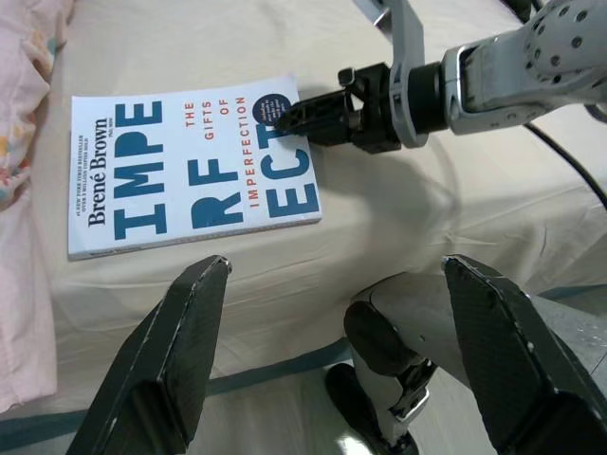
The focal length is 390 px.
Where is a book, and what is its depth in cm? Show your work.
Location: (180, 166)
Endpoints: (70, 179), (306, 142)
Size in pixels = √((306 − 70)² + (179 − 142)²) = 239 px
Physical size ≈ 20.0 cm
Distance from the camera = focal length × physical size / size in pixels = 390 × 20.0 / 239 = 32.6 cm
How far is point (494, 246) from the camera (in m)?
0.403
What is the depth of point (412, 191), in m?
0.364
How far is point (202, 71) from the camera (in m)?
0.421
